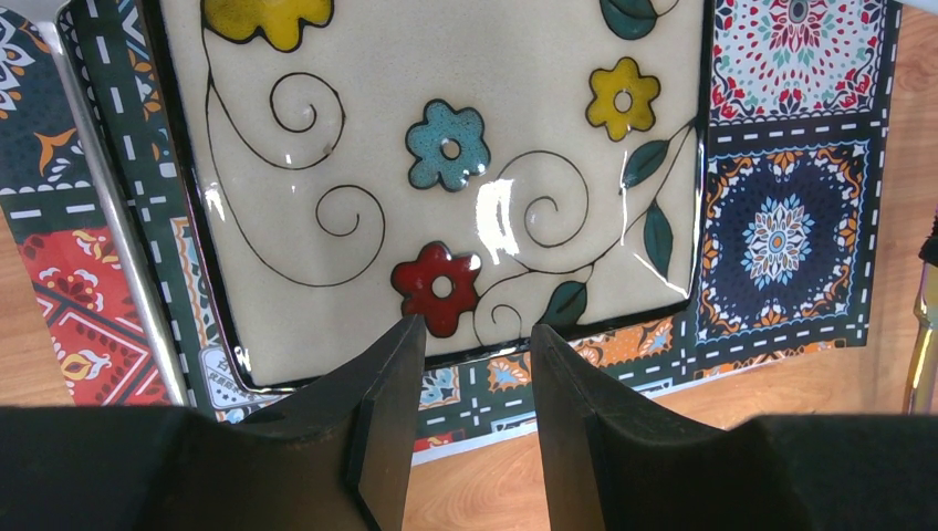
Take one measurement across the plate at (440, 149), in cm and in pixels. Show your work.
Physical span: about 21.3 cm
Opposite edges: (188, 195), (699, 195)
Span in the image = 699 - 188 = 511 px
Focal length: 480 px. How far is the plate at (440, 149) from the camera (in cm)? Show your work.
Depth = focal length * physical span / span in the image = 480 * 21.3 / 511 = 20.0 cm
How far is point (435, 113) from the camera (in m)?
0.188
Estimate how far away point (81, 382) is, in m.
0.182
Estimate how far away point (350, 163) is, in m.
0.183
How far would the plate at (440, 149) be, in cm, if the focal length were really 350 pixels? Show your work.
Depth = focal length * physical span / span in the image = 350 * 21.3 / 511 = 14.6 cm
